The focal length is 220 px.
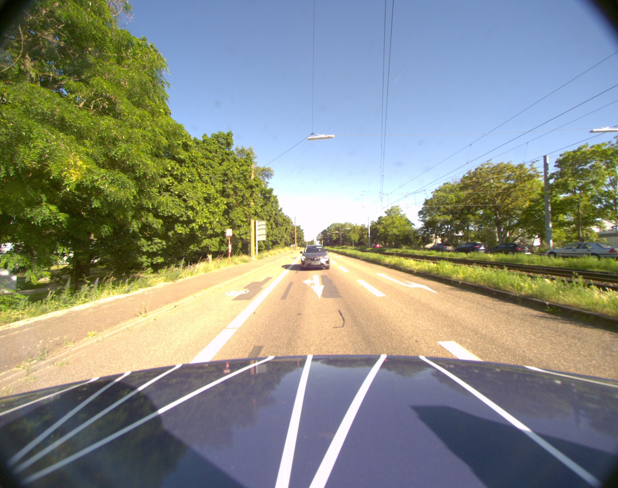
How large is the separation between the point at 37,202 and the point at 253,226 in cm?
1996

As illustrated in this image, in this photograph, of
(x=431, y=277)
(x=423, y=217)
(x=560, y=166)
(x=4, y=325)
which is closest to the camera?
(x=4, y=325)

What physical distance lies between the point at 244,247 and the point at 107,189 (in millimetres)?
25456

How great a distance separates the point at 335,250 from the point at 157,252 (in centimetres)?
3711

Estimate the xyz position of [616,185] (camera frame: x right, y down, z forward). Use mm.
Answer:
(31894, -6023, 22422)

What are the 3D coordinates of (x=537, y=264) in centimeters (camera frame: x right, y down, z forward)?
(1325, 122, 1251)

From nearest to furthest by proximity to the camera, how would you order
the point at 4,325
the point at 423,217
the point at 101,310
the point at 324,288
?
the point at 4,325 → the point at 101,310 → the point at 324,288 → the point at 423,217

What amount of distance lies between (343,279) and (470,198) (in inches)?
1287

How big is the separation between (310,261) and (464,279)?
786 cm

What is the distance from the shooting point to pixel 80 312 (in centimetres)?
591

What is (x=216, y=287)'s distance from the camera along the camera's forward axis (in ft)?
29.0

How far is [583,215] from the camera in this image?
22.8 metres

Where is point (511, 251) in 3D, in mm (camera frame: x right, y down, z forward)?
(20675, 751, 22018)

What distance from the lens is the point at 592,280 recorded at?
802 cm

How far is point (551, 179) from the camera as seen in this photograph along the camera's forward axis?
75.7ft

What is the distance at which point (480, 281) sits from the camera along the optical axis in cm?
691

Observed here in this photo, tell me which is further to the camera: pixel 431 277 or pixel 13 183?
pixel 431 277

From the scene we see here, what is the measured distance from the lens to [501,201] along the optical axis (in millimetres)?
30377

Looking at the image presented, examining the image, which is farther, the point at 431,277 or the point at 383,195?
the point at 383,195

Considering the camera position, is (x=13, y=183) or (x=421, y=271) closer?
(x=13, y=183)

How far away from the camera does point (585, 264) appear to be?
33.8 ft

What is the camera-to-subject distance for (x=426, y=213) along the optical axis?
138ft

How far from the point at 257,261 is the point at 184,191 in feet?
46.1
